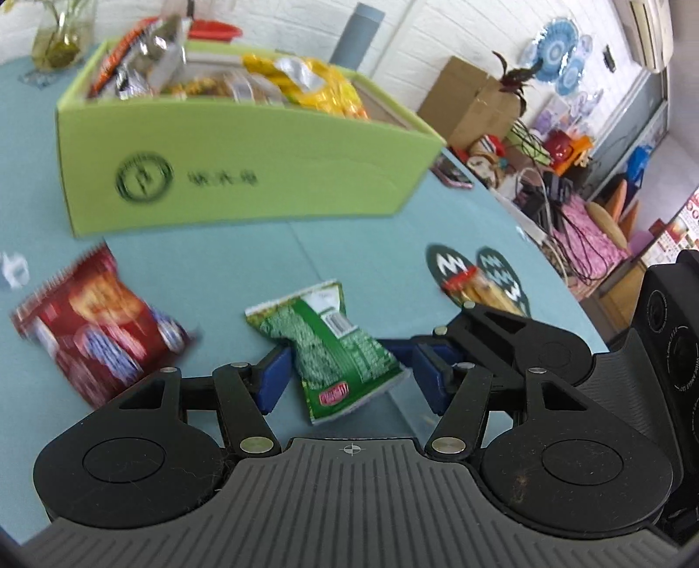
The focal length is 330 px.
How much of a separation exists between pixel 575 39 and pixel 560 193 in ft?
2.401

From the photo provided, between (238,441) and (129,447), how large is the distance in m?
0.026

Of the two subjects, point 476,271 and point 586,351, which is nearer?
point 586,351

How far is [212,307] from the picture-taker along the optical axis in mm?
172

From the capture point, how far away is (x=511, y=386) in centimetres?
8.9

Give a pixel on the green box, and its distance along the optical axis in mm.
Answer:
(236, 171), 186 mm

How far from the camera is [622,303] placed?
1.986 meters

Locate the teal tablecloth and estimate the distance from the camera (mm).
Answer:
(350, 245), 261 mm

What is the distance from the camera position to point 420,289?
0.870 ft

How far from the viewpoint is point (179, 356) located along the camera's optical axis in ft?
0.440

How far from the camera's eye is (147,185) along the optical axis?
157mm

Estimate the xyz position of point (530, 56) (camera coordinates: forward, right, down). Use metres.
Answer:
(0.848, 0.621, -0.777)

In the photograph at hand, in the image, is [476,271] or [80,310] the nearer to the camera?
[80,310]

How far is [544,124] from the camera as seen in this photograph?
1.228 meters

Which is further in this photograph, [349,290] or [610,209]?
[610,209]

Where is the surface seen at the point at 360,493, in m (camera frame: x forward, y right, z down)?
(0.048, 0.001, 0.038)

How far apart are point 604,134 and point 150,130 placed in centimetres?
244.1

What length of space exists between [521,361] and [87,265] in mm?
221

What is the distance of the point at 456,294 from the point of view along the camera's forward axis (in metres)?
0.272
